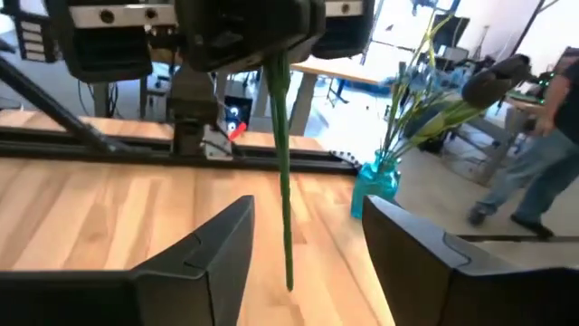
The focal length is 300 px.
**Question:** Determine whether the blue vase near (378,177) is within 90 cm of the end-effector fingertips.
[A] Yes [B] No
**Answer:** [A] Yes

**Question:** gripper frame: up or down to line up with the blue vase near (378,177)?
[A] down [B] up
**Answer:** [A] down

